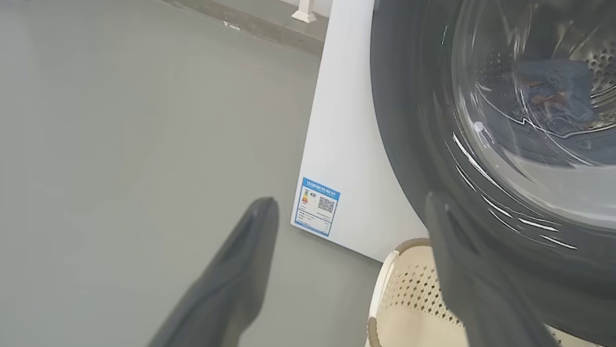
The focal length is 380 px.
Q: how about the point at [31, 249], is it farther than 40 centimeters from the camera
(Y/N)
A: Y.
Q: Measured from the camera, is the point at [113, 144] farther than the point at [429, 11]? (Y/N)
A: Y.
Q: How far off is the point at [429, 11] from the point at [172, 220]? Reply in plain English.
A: That's roughly 53.6 centimeters.
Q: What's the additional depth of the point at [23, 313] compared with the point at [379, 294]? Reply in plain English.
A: 9.3 centimeters behind.
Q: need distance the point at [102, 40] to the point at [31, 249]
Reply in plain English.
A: 76.9 centimeters
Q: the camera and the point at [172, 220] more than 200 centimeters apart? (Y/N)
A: N.
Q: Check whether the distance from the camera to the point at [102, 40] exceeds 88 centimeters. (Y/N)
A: Y.
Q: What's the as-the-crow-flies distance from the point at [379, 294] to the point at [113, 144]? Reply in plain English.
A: Looks like 63.6 centimeters.
